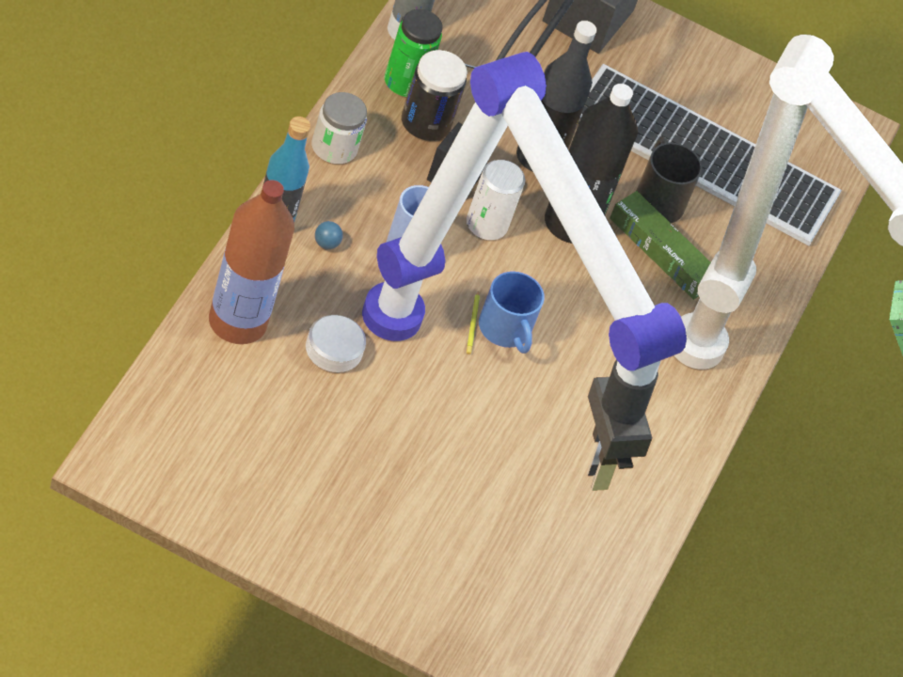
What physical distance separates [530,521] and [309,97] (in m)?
1.571

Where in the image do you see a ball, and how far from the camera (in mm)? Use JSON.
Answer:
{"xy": [328, 235], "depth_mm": 4698}

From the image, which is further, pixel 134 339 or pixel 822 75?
pixel 134 339

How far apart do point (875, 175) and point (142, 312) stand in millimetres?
1652

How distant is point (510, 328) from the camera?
4.655m

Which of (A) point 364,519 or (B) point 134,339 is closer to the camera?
(A) point 364,519

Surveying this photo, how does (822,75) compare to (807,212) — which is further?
(807,212)

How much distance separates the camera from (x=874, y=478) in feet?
18.410

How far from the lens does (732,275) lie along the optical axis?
4.588 meters

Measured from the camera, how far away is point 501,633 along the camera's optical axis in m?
4.391

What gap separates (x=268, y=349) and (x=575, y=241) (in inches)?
26.92

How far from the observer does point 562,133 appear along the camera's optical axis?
190.40 inches

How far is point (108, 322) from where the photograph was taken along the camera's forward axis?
5457 millimetres

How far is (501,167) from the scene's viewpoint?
4738 millimetres

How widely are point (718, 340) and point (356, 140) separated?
630mm

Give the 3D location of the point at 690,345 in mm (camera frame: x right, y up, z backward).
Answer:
(360, -11, -4725)

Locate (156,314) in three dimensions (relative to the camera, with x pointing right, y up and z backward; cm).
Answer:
(-51.5, 4.2, -548.9)

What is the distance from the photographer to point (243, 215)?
440.9 cm
